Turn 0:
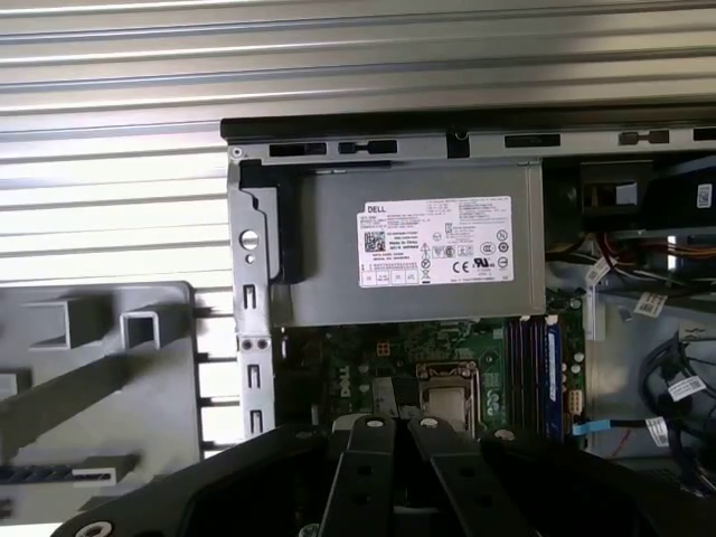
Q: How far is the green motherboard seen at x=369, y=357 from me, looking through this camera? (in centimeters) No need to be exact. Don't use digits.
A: Thirty-seven centimetres
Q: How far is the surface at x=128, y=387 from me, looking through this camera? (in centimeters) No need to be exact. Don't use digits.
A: Thirty-eight centimetres
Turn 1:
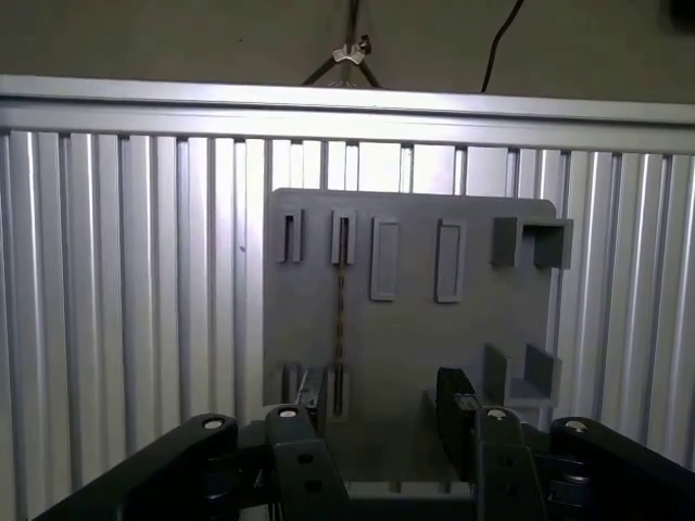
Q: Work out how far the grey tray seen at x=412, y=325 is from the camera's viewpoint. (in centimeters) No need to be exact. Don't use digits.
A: Thirty-one centimetres
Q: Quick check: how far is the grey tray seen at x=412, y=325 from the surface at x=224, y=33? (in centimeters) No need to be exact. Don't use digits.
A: Ninety-eight centimetres
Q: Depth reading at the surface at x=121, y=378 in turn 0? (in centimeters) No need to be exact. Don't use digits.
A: Thirty-eight centimetres
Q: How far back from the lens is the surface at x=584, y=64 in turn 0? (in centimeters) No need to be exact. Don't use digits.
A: Thirty-seven centimetres
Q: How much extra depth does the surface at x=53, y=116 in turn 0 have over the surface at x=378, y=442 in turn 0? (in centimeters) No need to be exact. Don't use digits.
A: Twenty-six centimetres
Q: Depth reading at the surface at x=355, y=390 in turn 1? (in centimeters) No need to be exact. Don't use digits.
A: Thirty-one centimetres
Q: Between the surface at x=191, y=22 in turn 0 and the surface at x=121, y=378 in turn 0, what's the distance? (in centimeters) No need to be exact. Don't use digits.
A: Thirty-one centimetres
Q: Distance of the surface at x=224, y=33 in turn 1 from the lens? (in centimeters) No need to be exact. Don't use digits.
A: One hundred two centimetres
